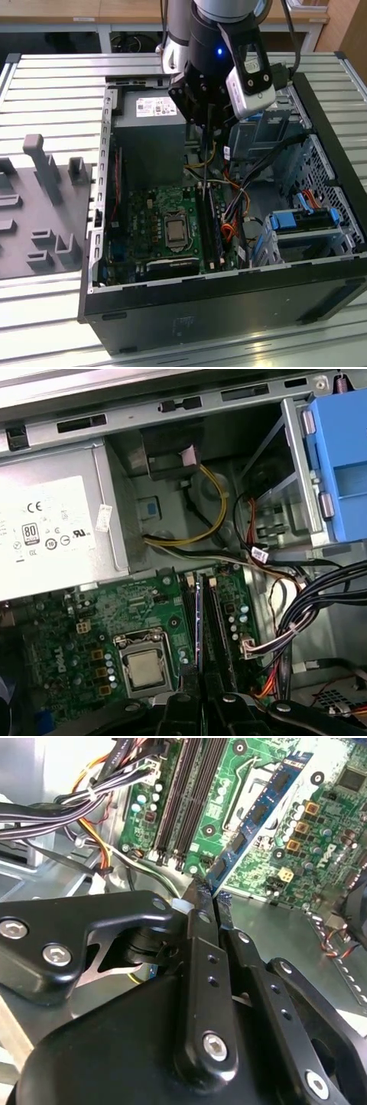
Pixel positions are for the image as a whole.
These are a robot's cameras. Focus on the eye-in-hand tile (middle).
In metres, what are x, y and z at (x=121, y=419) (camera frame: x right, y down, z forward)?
(-0.034, -0.073, 0.170)

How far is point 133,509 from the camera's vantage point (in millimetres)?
264

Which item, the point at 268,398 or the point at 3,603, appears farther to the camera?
the point at 3,603

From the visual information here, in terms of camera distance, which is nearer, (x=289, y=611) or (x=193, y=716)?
(x=193, y=716)

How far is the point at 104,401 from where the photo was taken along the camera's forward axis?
165 millimetres

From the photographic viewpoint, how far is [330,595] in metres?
0.240

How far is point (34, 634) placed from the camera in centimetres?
31.3

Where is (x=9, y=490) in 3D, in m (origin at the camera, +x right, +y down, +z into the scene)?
(-0.099, -0.036, 0.177)

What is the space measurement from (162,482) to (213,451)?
0.073 meters

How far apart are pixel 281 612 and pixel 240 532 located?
0.318 ft

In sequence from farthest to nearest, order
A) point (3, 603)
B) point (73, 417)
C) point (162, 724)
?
point (3, 603)
point (73, 417)
point (162, 724)

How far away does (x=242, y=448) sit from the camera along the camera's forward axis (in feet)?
0.947

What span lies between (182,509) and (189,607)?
0.334ft

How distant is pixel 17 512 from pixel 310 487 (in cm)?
16.6

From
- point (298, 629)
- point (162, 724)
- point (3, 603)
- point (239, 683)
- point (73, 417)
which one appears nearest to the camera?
point (162, 724)

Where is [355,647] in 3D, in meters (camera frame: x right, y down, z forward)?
(0.189, 0.105, 0.339)

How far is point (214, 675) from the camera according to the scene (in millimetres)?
134

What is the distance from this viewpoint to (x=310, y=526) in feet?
0.577

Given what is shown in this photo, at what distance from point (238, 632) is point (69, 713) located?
19.0 cm

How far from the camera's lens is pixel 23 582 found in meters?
0.176

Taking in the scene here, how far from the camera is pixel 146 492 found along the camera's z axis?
0.331 metres

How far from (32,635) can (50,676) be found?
4.6cm

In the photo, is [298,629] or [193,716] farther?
[298,629]
